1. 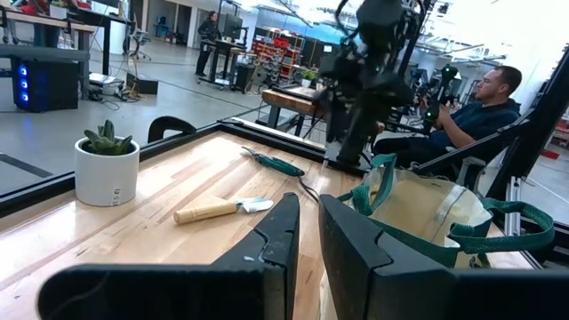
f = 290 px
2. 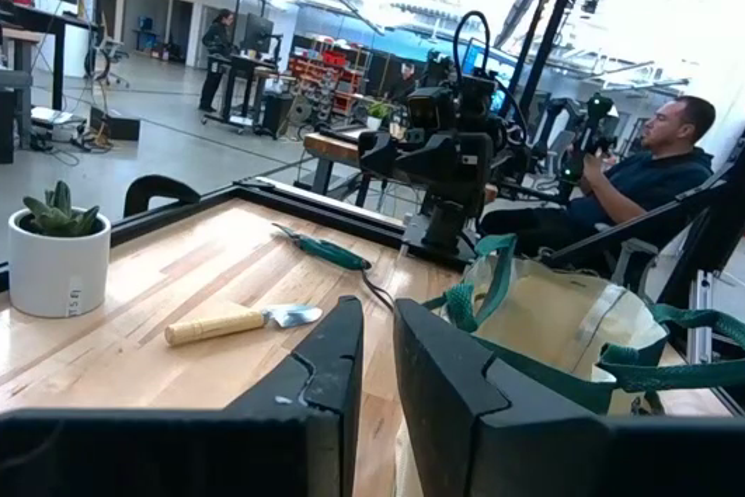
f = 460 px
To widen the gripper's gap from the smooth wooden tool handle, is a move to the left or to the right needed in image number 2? right
